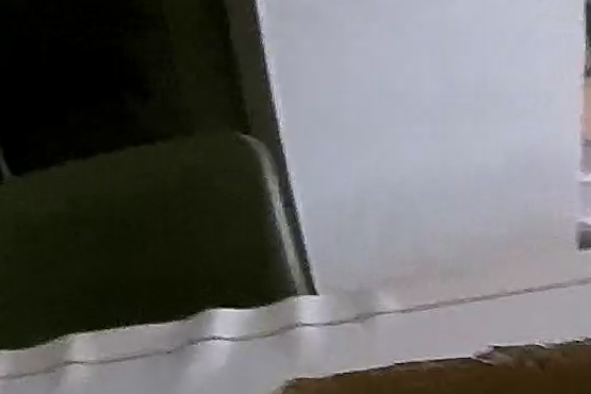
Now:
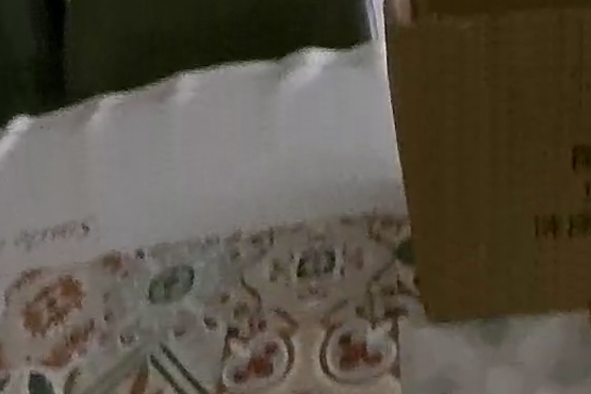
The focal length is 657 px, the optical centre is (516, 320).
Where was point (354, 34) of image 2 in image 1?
[270, 273]
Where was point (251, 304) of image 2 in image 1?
out of view
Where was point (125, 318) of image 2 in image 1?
out of view
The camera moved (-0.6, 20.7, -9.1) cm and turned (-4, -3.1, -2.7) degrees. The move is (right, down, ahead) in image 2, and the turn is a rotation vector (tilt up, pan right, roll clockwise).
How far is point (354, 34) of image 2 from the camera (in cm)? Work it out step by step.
Same point in image 1: (270, 273)
Lens distortion: too large to triangulate
Estimated depth ≈ 61.0 cm
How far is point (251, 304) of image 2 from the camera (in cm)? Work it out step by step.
Same point in image 1: out of view, so can't triangulate
Estimated depth ≈ 33.0 cm
